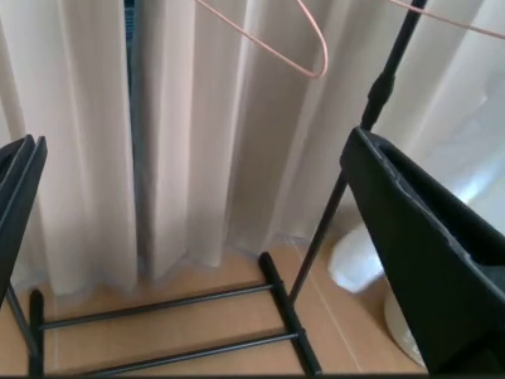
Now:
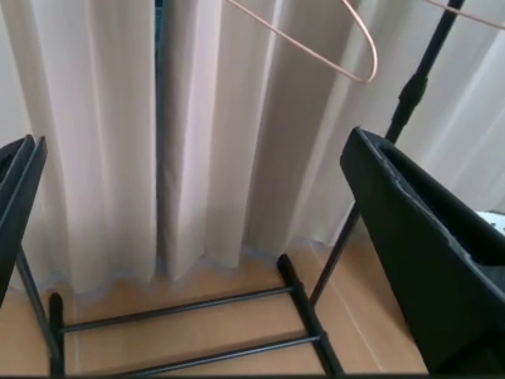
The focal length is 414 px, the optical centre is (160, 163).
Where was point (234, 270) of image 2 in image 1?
[216, 268]
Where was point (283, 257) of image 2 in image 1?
[265, 254]
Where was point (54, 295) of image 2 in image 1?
[35, 292]
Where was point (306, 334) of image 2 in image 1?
[285, 331]
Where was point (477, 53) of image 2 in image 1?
[448, 53]
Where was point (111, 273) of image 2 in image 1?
[92, 272]
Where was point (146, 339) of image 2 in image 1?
[126, 337]
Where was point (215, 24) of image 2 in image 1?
[187, 24]
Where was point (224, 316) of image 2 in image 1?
[205, 314]
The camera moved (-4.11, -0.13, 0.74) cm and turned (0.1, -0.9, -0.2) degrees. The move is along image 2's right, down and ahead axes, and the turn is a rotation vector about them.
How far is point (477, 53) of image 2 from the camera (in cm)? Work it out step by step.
In image 1: (448, 53)
Lens distortion: too large to triangulate
Depth by eye ≈ 94.4 cm
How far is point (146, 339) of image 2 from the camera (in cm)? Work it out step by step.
In image 1: (126, 337)
Lens distortion: small
Without the rotation = (126, 337) rotated by (-0.1, 0.9, 0.2) degrees = (132, 338)
Shift in x = 132 - 146 = -14 px
Pixels from centre = 132 - 160 = -28 px
Depth = (focal length × move right - pixels from centre × move ahead) / shift = (414 × (-4.11) - (-28) × 0.74) / (-14) = (-1701.54 - (-20.72)) / (-14) = -1680.82 / (-14) = 120.1 cm
